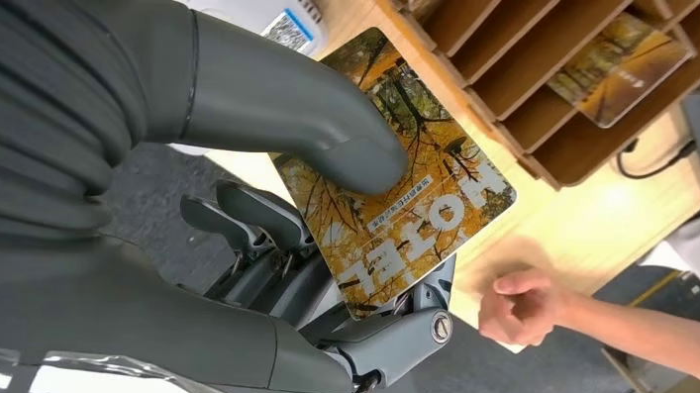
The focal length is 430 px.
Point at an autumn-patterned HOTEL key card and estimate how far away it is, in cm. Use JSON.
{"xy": [404, 243], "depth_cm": 12.6}
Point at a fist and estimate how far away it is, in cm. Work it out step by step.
Location: (524, 301)
Edges: (499, 340), (545, 275)
Apparent span = sqrt((545 - 499)^2 + (340 - 275)^2) = 80 px
Actual span: about 8.6 cm
Depth = focal length * actual span / apparent span = 430 * 8.6 / 80 = 46.2 cm
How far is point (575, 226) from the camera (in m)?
0.483
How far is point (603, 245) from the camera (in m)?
0.521
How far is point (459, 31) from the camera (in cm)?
22.2
